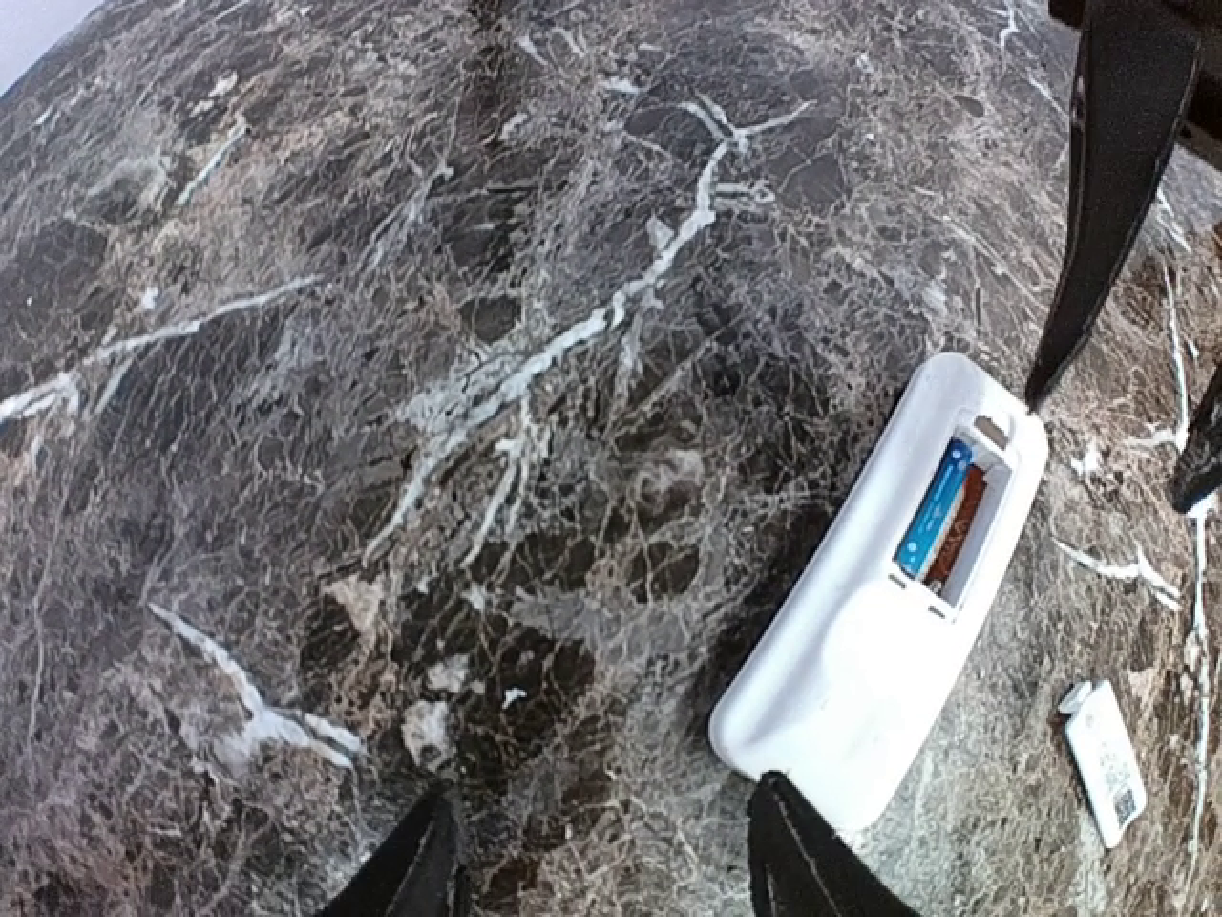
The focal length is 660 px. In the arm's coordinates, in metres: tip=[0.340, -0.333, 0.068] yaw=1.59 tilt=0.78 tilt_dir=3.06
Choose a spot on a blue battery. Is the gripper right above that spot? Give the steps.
Blue battery: at (927, 526)
Where the gripper would land: (586, 772)
Gap right in the picture ~ 0.085 m
Gap up in the picture ~ 0.054 m
Picture right, in the arm's axes = (cos(yaw), sin(yaw)) = (cos(1.59), sin(1.59)) = (-0.019, 1.000)
Picture up, in the arm's axes = (-sin(yaw), cos(yaw)) = (-1.000, -0.019)
Move = gap right * picture right + gap up * picture up = 0.085 * (-0.019, 1.000) + 0.054 * (-1.000, -0.019) = (-0.056, 0.084) m
Target = tip + move = (0.340, -0.333) + (-0.056, 0.084) = (0.284, -0.249) m
Length of the move = sqrt((-0.056)**2 + 0.084**2) = 0.101 m
Lined up (within 0.02 m)? 0.101 >= 0.02, so no
